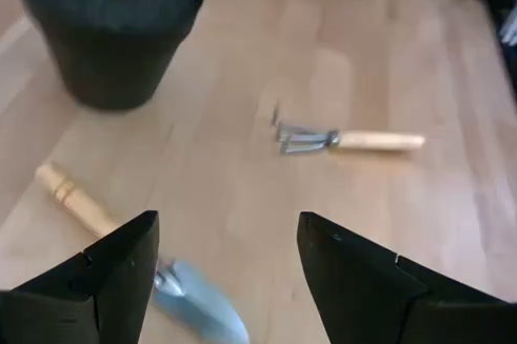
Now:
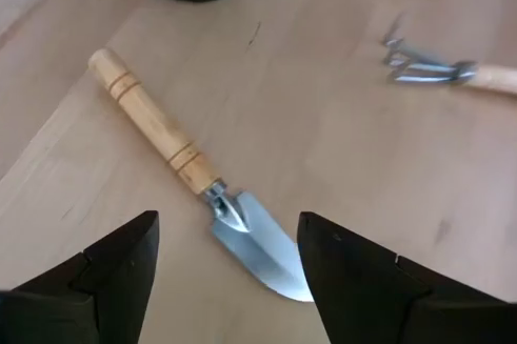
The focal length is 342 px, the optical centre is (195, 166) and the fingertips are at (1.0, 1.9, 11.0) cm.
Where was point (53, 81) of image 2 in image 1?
[1, 195]
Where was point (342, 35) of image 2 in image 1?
[239, 122]
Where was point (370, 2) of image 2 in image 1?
[257, 93]
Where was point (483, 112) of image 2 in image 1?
[357, 166]
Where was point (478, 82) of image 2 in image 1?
[347, 144]
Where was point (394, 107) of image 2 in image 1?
[287, 174]
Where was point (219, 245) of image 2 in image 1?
[160, 312]
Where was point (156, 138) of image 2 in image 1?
[96, 227]
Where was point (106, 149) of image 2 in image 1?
[56, 243]
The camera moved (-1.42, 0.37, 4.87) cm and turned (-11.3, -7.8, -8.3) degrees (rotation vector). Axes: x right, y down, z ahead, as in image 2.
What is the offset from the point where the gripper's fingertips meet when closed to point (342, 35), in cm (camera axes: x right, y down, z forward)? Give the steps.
Match in image 1: (239, 122)
Lens distortion: small
Corrected for the turn = (239, 122) rotated by (11.3, 7.8, 8.3) degrees = (302, 59)
Parallax in x = 302 - 342 = -40 px
Pixels from centre = 302 - 195 = 107 px
Depth = (focal length * move right - pixels from centre * move ahead) / parallax = (342 * (-1.42) - 107 * 4.87) / (-40) = (-485.64 - 521.09) / (-40) = -1006.73 / (-40) = 25.2 cm
Right of the camera: about 10.9 cm
Down from the camera: about -9.8 cm
From the fingertips = (right, down, depth) - fingertips = (10.9, -9.8, 25.2) - (1.0, 1.9, 11.0) = (9.9, -11.7, 14.2) cm
Between the fingers? no
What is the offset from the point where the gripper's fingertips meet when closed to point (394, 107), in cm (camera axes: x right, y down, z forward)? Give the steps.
Match in image 1: (287, 174)
Lens distortion: small
Corrected for the turn = (287, 174) rotated by (11.3, 7.8, 8.3) degrees = (343, 122)
Parallax in x = 343 - 394 = -51 px
Pixels from centre = 343 - 195 = 148 px
Depth = (focal length * move right - pixels from centre * move ahead) / parallax = (342 * (-1.42) - 148 * 4.87) / (-51) = (-485.64 - 720.76) / (-51) = -1206.4 / (-51) = 23.7 cm
Right of the camera = (x - centre x) * depth / focal length = (394 - 195) * 23.7 / 342 = 13.8 cm
Down from the camera = (y - centre y) * depth / focal length = (107 - 166) * 23.7 / 342 = -4.1 cm
From the fingertips = (right, down, depth) - fingertips = (13.8, -4.1, 23.7) - (1.0, 1.9, 11.0) = (12.8, -6.0, 12.7) cm
Between the fingers? no
